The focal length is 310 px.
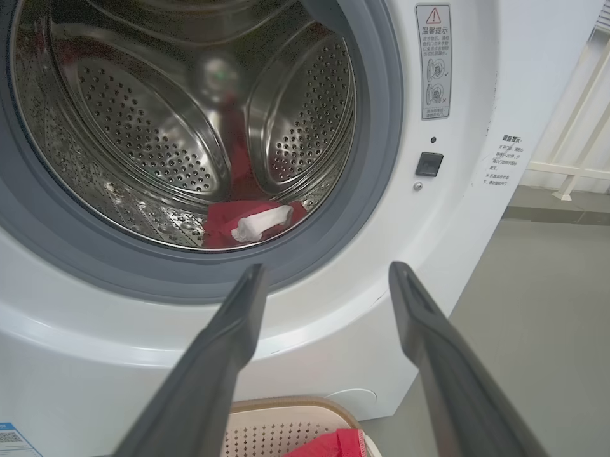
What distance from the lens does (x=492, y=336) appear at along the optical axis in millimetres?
748

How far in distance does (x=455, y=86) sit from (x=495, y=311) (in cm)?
80.6

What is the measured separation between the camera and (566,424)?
0.55 m

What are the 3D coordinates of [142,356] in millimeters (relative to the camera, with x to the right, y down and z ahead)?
(-176, 139, 338)

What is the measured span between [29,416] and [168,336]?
196mm

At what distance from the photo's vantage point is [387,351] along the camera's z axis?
1.313 ft

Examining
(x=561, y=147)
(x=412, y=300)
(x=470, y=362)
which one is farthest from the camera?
(x=561, y=147)

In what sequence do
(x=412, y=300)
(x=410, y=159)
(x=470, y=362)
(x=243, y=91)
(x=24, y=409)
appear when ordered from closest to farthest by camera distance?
(x=470, y=362)
(x=412, y=300)
(x=410, y=159)
(x=24, y=409)
(x=243, y=91)

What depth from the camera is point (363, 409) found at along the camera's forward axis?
0.48 meters

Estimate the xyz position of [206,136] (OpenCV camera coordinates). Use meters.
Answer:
(-0.181, -0.170, 0.595)

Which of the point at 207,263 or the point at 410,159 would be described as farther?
the point at 207,263

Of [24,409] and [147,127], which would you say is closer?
[24,409]

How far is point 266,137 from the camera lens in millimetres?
610

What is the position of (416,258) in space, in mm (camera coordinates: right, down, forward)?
(121, 32, 325)

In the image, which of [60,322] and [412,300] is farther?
[60,322]

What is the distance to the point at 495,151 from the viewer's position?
0.874 feet

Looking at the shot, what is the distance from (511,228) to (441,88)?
1.34m

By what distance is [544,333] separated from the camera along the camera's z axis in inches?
30.56

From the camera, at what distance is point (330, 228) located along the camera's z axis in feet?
1.01

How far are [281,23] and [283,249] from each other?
0.38 meters

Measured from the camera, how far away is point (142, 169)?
0.62m

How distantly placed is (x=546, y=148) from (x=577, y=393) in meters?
1.27

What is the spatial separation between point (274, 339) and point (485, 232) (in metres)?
0.27
